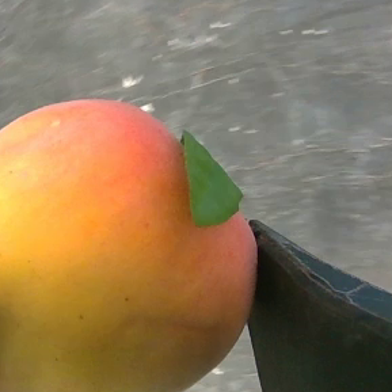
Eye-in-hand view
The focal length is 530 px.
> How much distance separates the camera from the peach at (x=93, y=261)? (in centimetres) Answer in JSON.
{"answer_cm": 10.3}
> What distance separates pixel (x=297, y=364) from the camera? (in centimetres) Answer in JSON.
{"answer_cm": 11.2}
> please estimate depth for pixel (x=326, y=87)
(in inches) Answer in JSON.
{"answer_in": 13.5}
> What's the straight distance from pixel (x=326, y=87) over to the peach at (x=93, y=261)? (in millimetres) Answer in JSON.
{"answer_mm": 273}
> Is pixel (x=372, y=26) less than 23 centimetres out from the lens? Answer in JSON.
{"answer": false}
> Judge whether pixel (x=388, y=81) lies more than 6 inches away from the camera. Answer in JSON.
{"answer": true}
